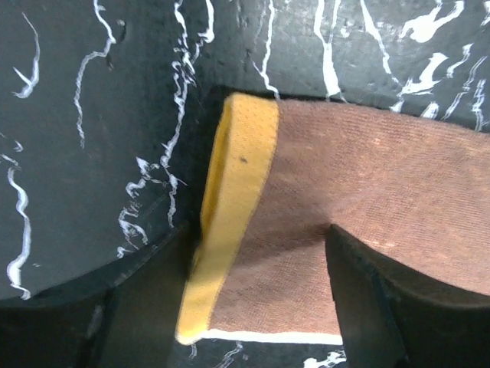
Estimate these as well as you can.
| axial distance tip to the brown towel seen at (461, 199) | 1.3cm |
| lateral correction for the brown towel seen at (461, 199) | Right |
